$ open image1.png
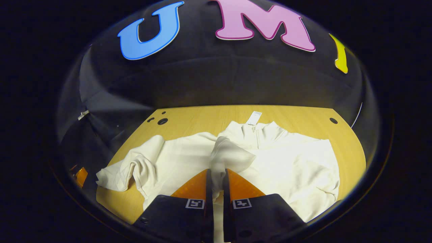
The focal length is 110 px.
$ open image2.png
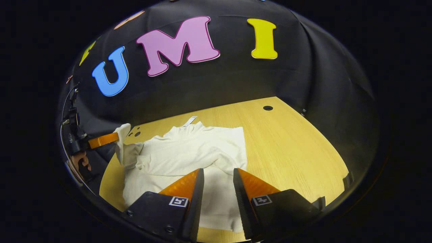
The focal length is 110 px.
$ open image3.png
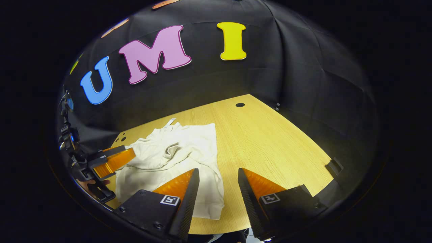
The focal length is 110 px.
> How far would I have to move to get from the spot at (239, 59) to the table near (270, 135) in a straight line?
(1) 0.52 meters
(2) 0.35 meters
1
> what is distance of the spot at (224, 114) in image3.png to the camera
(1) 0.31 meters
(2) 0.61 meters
2
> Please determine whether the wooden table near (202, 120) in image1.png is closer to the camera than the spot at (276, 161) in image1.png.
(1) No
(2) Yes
1
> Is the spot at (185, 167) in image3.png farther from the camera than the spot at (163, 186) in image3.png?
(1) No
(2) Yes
2
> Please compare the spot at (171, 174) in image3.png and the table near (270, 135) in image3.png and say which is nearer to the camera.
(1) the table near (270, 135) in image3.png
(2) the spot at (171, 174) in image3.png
2
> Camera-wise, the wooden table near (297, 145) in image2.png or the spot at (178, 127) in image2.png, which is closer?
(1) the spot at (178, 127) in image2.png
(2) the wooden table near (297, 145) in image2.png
2
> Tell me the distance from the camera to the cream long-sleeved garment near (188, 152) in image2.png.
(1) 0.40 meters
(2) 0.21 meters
1
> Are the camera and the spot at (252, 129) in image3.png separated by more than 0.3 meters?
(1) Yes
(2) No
1
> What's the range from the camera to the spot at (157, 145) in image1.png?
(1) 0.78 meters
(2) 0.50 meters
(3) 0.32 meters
3
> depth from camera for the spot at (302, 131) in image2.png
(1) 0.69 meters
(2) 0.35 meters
2
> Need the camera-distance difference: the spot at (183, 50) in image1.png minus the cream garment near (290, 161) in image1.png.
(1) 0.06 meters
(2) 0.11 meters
1
